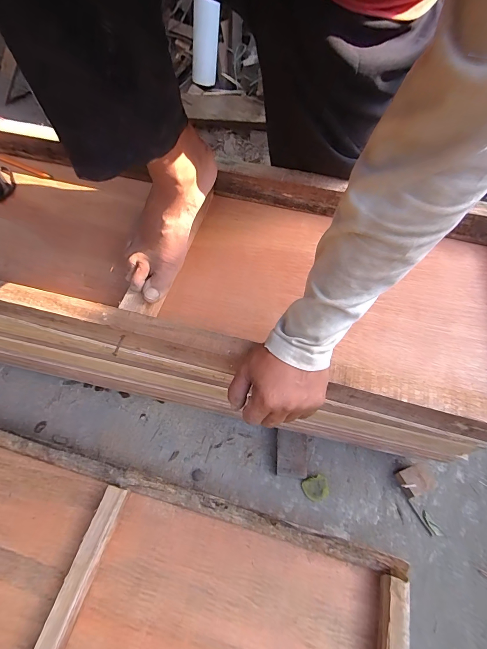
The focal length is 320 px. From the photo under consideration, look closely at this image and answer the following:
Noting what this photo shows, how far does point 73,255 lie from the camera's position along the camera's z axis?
0.584m

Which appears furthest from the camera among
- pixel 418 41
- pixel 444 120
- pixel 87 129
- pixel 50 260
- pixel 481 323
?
pixel 50 260

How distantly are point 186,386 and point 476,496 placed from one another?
28.12 inches

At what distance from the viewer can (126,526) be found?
2.259ft

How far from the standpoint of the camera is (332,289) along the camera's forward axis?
1.022 ft

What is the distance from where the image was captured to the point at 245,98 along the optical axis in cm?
114.6

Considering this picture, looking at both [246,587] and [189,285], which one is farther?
[246,587]

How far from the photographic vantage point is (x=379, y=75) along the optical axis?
388 millimetres

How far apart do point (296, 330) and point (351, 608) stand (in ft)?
2.064

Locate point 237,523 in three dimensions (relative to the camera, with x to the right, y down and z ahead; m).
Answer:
(-0.012, 0.420, 0.676)

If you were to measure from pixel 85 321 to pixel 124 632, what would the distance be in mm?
611

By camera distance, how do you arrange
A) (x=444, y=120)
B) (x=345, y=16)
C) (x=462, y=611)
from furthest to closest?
(x=462, y=611)
(x=345, y=16)
(x=444, y=120)

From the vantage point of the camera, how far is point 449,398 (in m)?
0.391

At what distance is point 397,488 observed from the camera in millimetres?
747

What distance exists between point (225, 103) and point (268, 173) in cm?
78.6

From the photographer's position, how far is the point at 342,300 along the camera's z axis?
31.6 centimetres

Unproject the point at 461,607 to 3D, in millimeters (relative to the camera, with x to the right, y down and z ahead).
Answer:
(433, 562, 636)

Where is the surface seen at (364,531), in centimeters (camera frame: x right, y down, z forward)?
(26.4, 45.4, 70.1)

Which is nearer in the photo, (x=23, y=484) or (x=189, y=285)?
(x=189, y=285)

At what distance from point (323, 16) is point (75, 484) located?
2.993 ft

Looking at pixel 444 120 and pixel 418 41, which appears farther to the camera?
pixel 418 41

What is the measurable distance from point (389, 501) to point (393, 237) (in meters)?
0.706

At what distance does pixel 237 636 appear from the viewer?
606 millimetres
